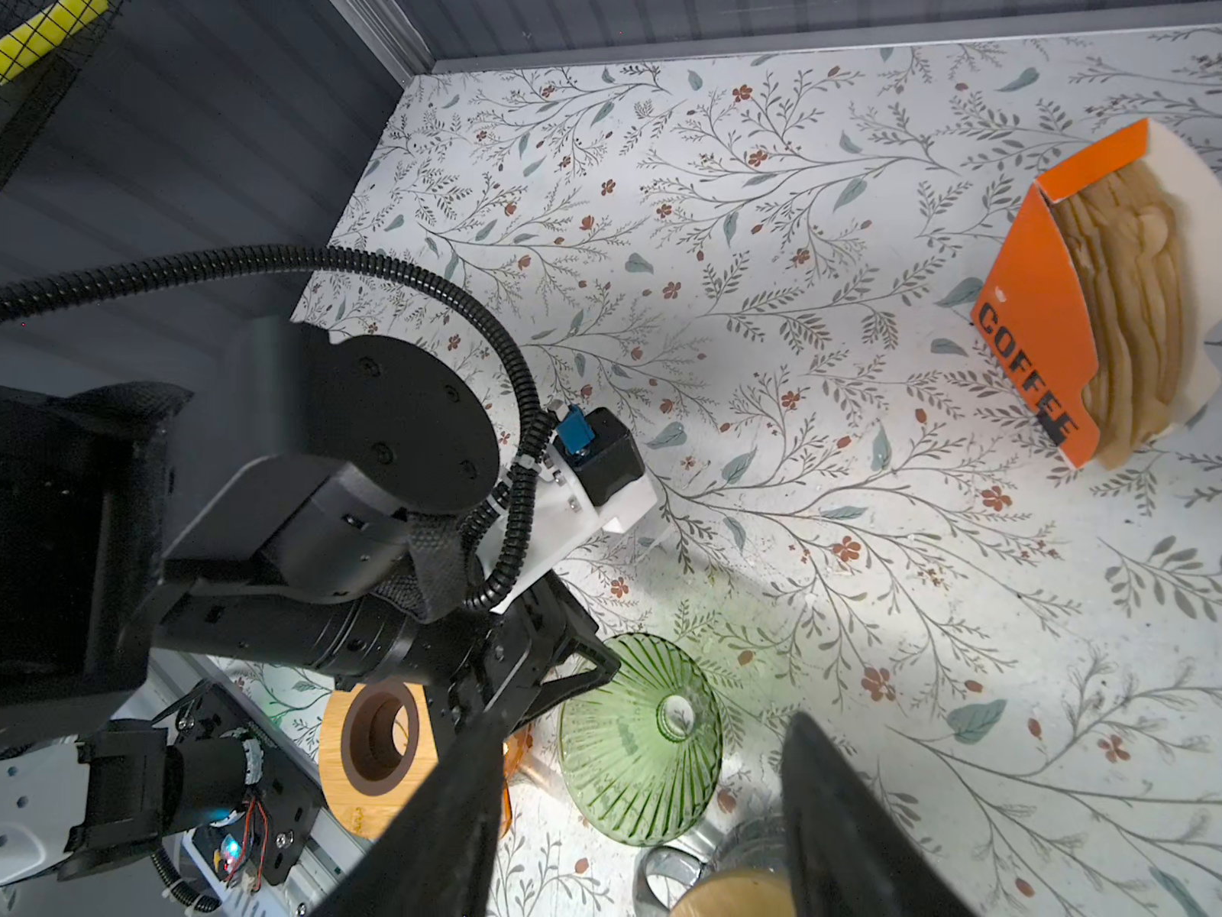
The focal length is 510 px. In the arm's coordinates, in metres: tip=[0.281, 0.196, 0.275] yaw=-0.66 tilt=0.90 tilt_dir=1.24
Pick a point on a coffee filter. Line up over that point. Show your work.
Coffee filter: at (1133, 318)
Spot straight below the gripper: (794, 683)
Error right in the image ≈ 0.182 m
Error up in the image ≈ 0.154 m
Image right, in the arm's axes = (cos(yaw), sin(yaw)) = (cos(-0.66), sin(-0.66)) = (0.790, -0.613)
Image up, in the arm's axes = (-sin(yaw), cos(yaw)) = (0.613, 0.790)
Move = error right · image right + error up · image up = 0.182 · (0.790, -0.613) + 0.154 · (0.613, 0.790) = (0.238, 0.010) m
Target = tip + move = (0.281, 0.196) + (0.238, 0.010) = (0.519, 0.206) m
Length of the move = √(0.238² + 0.010²) = 0.238 m
Lined up before the move (within 0.02 m)? 0.238 ≥ 0.02, so no
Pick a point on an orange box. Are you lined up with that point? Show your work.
Orange box: at (1038, 333)
Spot straight below the gripper: (794, 683)
Error right in the image ≈ 0.154 m
Error up in the image ≈ 0.167 m
Image right, in the arm's axes = (cos(yaw), sin(yaw)) = (cos(-0.66), sin(-0.66)) = (0.790, -0.613)
Image up, in the arm's axes = (-sin(yaw), cos(yaw)) = (0.613, 0.790)
Move = error right · image right + error up · image up = 0.154 · (0.790, -0.613) + 0.167 · (0.613, 0.790) = (0.224, 0.038) m
Target = tip + move = (0.281, 0.196) + (0.224, 0.038) = (0.505, 0.234) m
Length of the move = √(0.224² + 0.038²) = 0.227 m
Lined up (within 0.02 m)? 0.227 ≥ 0.02, so no
